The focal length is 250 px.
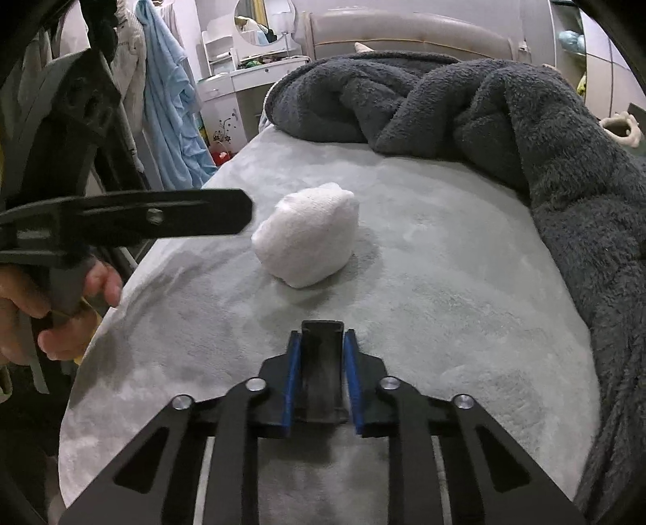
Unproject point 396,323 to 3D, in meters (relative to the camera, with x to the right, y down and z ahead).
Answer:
(0.040, 0.028, 0.128)

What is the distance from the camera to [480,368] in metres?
0.100

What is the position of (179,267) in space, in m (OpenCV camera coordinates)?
(-0.118, -0.004, 0.183)

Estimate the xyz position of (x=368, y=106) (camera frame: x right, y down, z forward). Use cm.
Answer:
(6.2, -22.4, 27.7)

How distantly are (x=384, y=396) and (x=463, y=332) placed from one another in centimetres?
7.2

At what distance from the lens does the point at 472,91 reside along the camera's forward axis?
0.185 meters

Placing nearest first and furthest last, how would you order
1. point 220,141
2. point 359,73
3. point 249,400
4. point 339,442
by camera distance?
point 249,400 → point 339,442 → point 359,73 → point 220,141

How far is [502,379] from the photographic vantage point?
93 mm

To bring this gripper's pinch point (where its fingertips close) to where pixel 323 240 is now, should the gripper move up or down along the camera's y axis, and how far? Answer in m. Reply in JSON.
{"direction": "up", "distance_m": 0.053}

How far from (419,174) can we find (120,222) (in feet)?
0.902

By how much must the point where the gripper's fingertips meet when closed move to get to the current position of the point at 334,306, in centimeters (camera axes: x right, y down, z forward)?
(0.6, -1.7, 1.1)

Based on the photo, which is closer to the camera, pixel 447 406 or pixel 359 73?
pixel 447 406

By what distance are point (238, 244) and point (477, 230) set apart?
0.646 ft

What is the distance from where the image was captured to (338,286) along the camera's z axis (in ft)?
0.490

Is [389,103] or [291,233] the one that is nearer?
[291,233]

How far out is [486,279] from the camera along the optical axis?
5.45 inches

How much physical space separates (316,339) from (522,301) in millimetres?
133

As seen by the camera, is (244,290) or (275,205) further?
(275,205)

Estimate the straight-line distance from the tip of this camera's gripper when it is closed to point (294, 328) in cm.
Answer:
1.8

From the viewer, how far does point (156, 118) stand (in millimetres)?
737

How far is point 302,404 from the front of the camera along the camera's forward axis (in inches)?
3.72

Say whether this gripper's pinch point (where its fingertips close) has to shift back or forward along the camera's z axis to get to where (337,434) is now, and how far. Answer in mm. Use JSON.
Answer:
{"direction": "back", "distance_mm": 38}

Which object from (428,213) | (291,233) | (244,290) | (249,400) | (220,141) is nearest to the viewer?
(249,400)

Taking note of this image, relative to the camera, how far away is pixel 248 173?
11.99 inches

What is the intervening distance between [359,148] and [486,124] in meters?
0.187

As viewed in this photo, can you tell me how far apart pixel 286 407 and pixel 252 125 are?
6.212ft

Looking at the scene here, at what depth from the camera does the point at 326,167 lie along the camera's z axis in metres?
0.281
